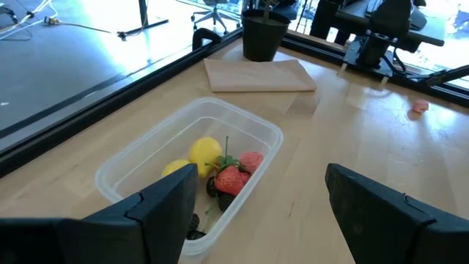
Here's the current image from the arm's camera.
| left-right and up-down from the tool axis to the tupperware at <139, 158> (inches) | left: 4.2, down: 1.9 |
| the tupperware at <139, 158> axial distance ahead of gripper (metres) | 0.116 |
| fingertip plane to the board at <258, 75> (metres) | 0.438 |
